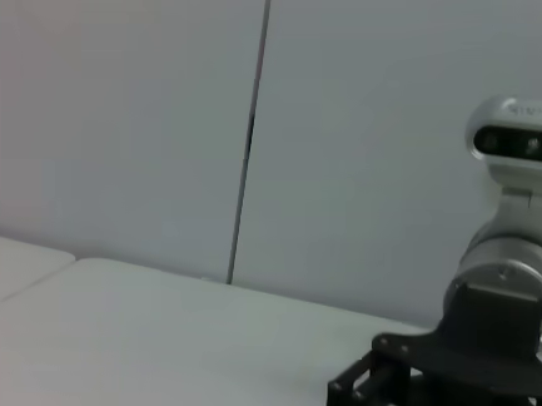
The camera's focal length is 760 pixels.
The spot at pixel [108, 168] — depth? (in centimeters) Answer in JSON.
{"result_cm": 89.8}
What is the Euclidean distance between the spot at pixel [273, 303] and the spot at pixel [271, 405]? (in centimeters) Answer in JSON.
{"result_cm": 24.3}
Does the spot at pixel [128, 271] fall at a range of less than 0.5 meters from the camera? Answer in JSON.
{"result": false}
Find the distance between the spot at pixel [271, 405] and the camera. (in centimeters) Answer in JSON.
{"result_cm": 60.8}
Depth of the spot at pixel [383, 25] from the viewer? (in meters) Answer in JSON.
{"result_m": 0.805}
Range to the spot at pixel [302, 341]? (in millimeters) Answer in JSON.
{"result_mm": 751}
